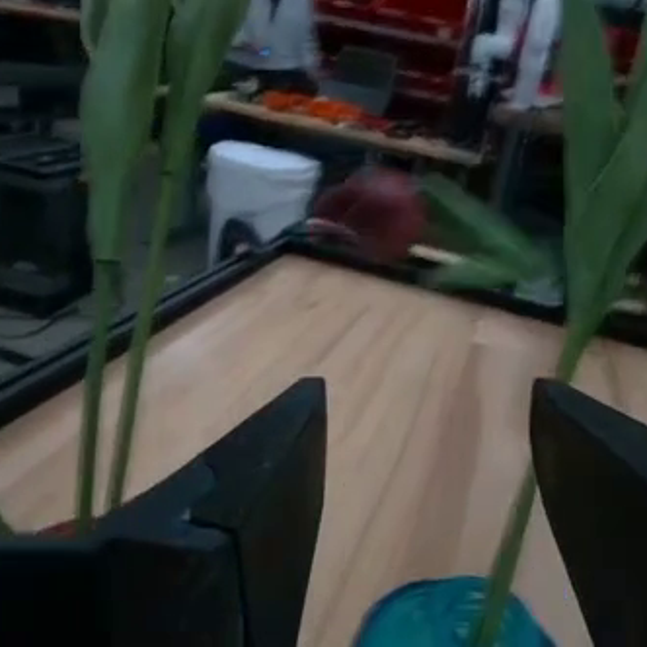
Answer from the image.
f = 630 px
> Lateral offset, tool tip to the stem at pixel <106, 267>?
Estimate: 0.087 meters left.
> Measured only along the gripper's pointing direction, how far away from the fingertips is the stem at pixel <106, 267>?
0.072 meters more.
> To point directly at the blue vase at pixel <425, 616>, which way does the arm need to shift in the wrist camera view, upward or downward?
Down, in the image.
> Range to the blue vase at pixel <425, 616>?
The depth is 0.196 meters.
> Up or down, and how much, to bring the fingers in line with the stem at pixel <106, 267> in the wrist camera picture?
Offset is 0.004 meters up.
